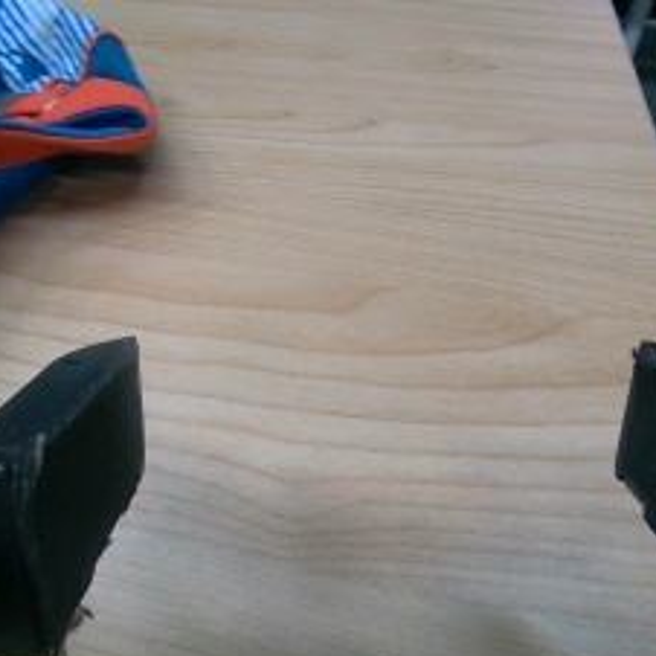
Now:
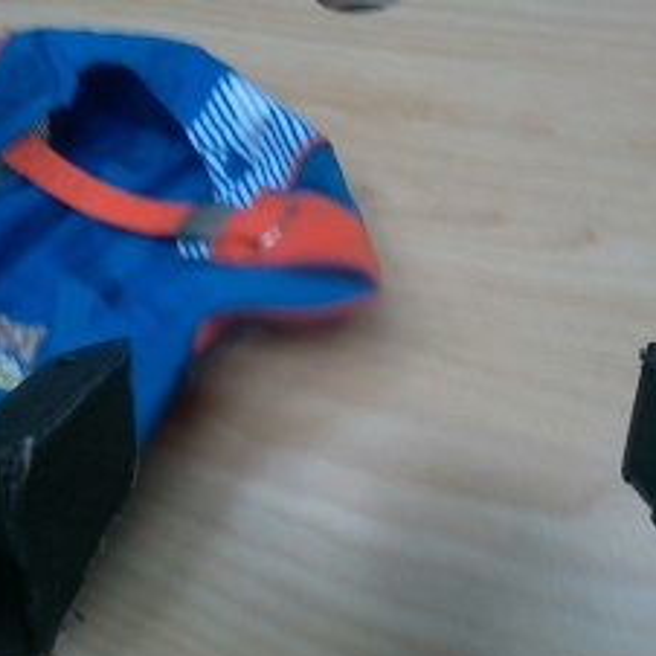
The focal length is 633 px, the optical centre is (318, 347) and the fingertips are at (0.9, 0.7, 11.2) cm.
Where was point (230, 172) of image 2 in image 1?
[25, 74]
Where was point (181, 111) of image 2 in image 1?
out of view
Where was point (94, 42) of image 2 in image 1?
out of view
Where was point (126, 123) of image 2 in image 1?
out of view
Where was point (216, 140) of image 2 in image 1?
[7, 42]
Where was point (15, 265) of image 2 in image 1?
out of view
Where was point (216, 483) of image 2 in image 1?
out of view
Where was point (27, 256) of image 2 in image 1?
out of view
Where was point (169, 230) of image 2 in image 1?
out of view
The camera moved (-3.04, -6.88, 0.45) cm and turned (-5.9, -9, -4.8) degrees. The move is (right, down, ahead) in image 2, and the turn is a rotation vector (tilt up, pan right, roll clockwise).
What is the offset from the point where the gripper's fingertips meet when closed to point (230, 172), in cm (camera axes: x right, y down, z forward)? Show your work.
Match in image 1: (25, 74)
Lens distortion: small
Without the rotation = (25, 74) rotated by (5.9, 9, 4.8) degrees = (153, -9)
Shift in y = -9 - 172 = -181 px
Pixels from centre = -9 - 347 = -356 px
Depth = (focal length * move down - pixels from centre * move ahead) / shift = (633 * (-6.88) - (-356) * 0.45) / (-181) = (-4355.04 - (-160.2)) / (-181) = -4194.84 / (-181) = 23.2 cm
Right of the camera = (x - centre x) * depth / focal length = (230 - 318) * 23.2 / 633 = -3.2 cm
Down from the camera = (y - centre y) * depth / focal length = (172 - 347) * 23.2 / 633 = -6.4 cm
Offset = (right, down, depth) - fingertips = (-3.2, -6.4, 23.2) - (0.9, 0.7, 11.2) = (-4.1, -7.1, 12.0) cm
Is that point where the fingertips would close? no
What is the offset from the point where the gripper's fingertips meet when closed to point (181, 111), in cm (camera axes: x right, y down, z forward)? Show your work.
Match in image 1: out of view, so can't triangulate
Depth ≈ 23.0 cm
Right of the camera = (x - centre x) * depth / focal length = (181 - 318) * 23.0 / 633 = -5.0 cm
Down from the camera = (y - centre y) * depth / focal length = (111 - 347) * 23.0 / 633 = -8.6 cm
Offset = (right, down, depth) - fingertips = (-5.0, -8.6, 23.0) - (0.9, 0.7, 11.2) = (-5.9, -9.3, 11.8) cm
Is that point where the fingertips would close? no
